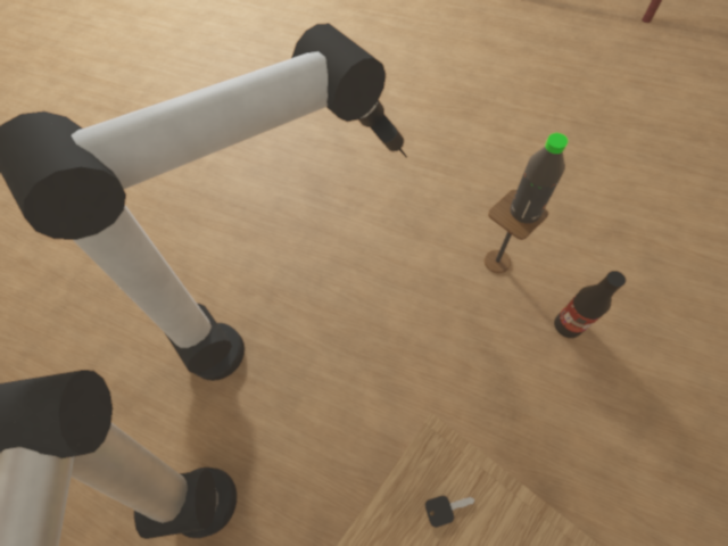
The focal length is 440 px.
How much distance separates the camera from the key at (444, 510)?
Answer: roughly 16.7 in
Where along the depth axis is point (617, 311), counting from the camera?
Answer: roughly 37.0 in
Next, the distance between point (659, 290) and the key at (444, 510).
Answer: roughly 31.5 in
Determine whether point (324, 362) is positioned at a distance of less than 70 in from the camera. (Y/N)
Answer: Y
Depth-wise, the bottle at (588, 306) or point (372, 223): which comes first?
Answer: the bottle at (588, 306)
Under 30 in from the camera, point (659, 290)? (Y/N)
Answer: N
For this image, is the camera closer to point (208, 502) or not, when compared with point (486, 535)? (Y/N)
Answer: N
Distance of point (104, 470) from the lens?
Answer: roughly 20.6 in
